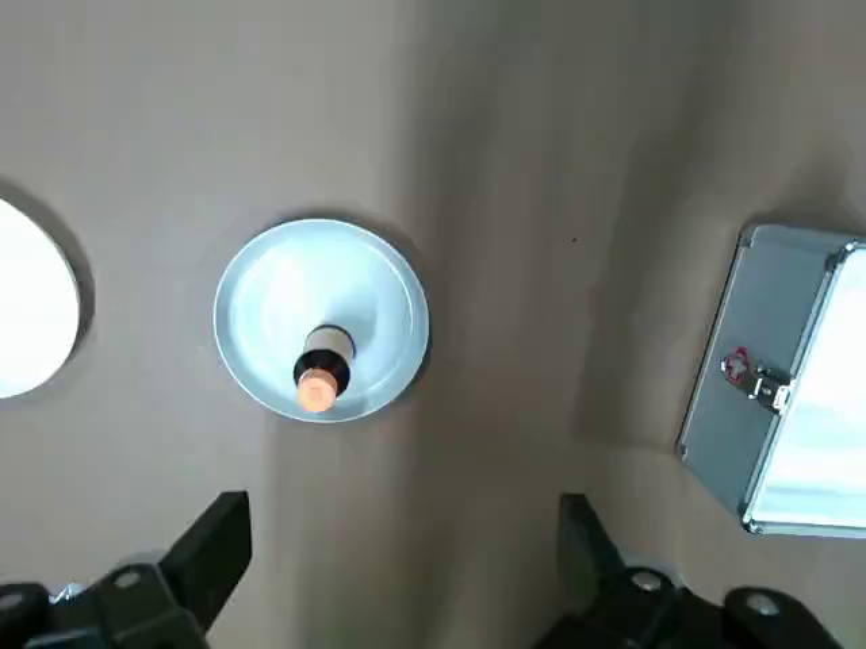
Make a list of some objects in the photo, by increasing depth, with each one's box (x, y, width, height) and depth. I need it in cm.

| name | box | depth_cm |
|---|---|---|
| white round plate | [0, 200, 80, 198] | 43.8 |
| white round plate | [214, 219, 215, 203] | 45.6 |

